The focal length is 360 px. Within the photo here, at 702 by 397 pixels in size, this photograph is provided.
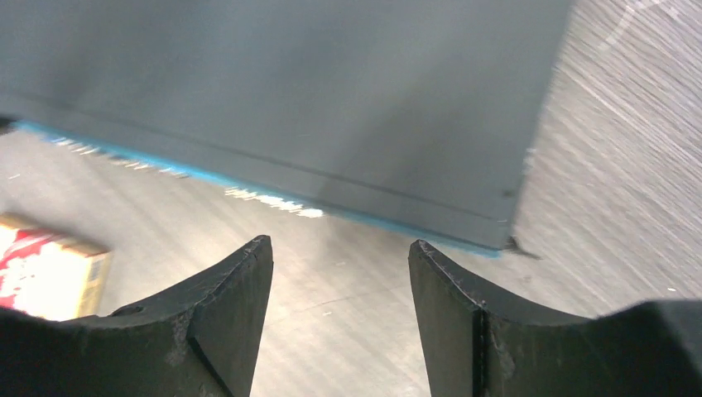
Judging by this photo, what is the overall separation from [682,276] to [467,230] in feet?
0.485

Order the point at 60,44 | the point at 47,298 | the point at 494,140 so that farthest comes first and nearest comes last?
the point at 47,298, the point at 60,44, the point at 494,140

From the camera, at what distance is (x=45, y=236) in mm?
250

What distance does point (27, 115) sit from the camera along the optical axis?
217mm

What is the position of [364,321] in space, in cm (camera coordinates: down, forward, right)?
(8.0, 24.1, 1.2)

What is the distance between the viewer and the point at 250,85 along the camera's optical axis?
0.201 m

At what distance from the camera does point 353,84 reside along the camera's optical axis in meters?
0.194

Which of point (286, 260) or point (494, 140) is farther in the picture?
point (286, 260)

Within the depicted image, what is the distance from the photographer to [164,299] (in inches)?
3.23

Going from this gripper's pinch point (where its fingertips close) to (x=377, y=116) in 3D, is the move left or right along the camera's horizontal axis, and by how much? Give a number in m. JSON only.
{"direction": "right", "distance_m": 0.019}

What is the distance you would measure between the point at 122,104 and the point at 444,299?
213 mm

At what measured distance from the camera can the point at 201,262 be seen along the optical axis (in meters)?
0.253

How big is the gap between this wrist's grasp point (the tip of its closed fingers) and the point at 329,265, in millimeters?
97

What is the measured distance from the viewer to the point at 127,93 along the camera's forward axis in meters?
0.209

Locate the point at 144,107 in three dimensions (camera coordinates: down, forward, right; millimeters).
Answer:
(-56, 209, -119)

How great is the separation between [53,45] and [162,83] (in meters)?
0.075

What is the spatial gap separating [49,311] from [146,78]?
17.6 centimetres

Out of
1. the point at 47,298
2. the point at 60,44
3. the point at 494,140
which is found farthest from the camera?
the point at 47,298

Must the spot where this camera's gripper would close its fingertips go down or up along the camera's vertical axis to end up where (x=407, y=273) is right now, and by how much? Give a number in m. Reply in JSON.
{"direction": "down", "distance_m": 0.028}

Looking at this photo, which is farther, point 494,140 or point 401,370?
point 401,370

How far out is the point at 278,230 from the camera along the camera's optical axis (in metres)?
0.246

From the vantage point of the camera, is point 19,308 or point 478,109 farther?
point 19,308

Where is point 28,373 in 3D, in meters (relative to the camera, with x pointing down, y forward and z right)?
(0.019, 0.039, -0.035)

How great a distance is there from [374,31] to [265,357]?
0.726 ft

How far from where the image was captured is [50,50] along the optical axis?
21.4cm

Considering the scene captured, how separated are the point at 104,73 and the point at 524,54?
0.237 metres

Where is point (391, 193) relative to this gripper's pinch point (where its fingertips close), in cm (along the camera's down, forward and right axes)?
(-2.3, 4.5, 2.7)
